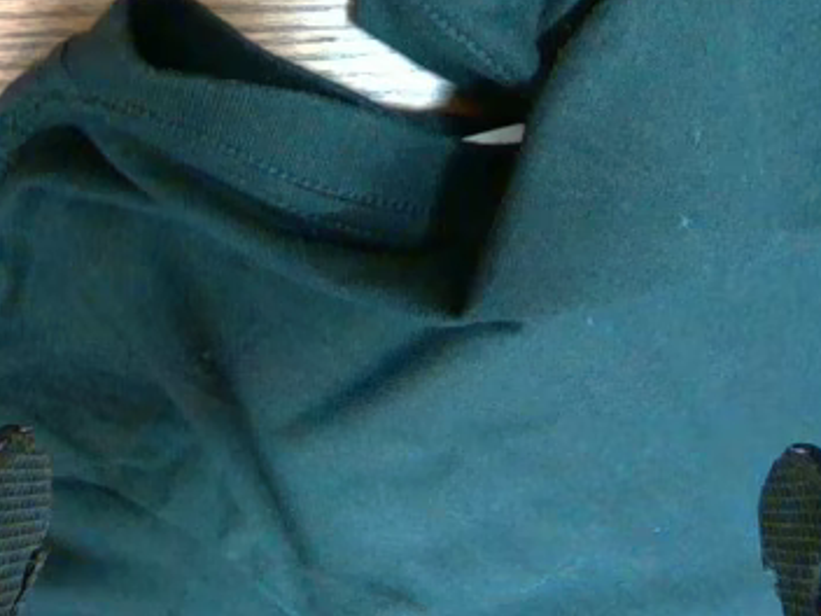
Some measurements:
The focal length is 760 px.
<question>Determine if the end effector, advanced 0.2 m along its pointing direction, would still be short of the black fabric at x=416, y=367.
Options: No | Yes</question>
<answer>No</answer>
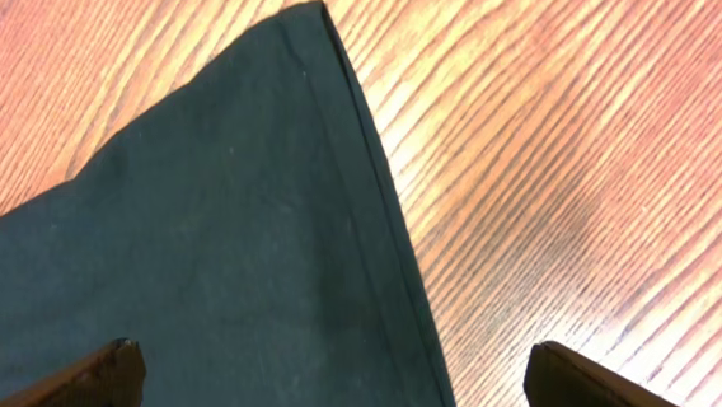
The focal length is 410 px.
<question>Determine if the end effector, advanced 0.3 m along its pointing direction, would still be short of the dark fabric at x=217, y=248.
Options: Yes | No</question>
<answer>No</answer>
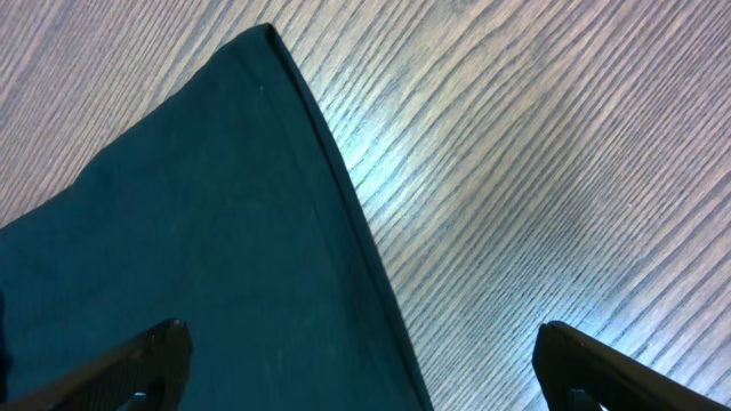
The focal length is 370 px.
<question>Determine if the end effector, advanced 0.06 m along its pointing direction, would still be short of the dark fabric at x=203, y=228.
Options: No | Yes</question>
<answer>Yes</answer>
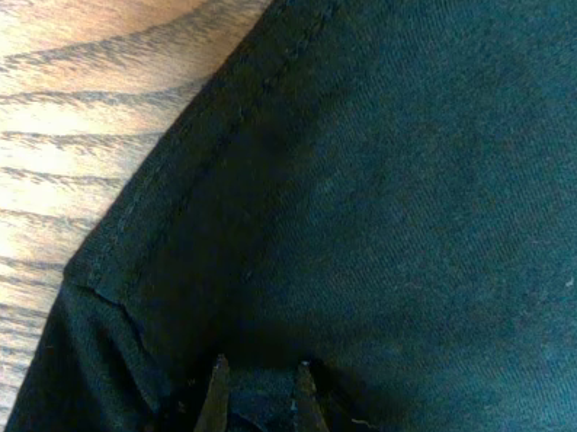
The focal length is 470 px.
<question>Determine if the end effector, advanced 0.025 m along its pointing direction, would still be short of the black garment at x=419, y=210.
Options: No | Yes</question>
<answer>No</answer>
